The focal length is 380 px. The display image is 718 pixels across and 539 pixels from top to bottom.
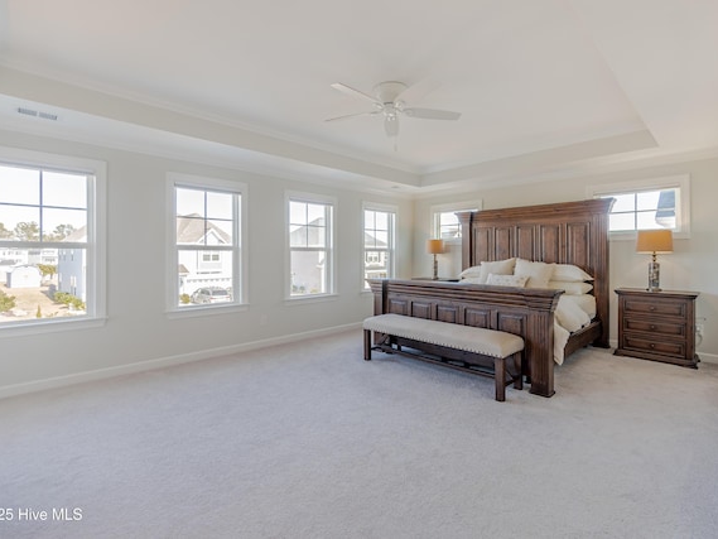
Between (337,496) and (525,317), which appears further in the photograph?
(525,317)

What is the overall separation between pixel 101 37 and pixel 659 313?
18.9 ft

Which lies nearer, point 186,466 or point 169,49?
point 186,466

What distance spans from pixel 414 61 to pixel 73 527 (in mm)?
3460

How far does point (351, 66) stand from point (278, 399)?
2.82 m

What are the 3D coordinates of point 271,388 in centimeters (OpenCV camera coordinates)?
(-82, 112, 359)

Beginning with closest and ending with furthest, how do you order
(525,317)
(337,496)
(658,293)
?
(337,496) → (525,317) → (658,293)

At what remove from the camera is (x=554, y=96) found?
3.47m

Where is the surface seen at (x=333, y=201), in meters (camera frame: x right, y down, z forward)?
(-0.39, -1.08, 6.00)

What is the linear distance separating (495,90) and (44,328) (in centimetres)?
471

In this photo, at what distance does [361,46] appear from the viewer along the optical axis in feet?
8.83

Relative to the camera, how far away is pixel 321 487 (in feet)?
6.70

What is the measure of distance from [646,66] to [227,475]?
363cm

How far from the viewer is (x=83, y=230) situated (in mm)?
3863

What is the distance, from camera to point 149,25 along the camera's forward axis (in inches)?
98.9

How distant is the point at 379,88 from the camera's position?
125 inches

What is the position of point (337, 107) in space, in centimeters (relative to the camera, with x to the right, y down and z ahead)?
(-21, -163, 382)

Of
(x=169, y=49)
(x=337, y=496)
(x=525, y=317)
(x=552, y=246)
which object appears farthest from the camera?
(x=552, y=246)

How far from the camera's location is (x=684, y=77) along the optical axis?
255cm

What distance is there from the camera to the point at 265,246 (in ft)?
17.2

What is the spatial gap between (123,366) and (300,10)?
12.5 feet

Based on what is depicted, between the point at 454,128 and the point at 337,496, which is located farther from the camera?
the point at 454,128

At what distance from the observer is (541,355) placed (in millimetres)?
3260
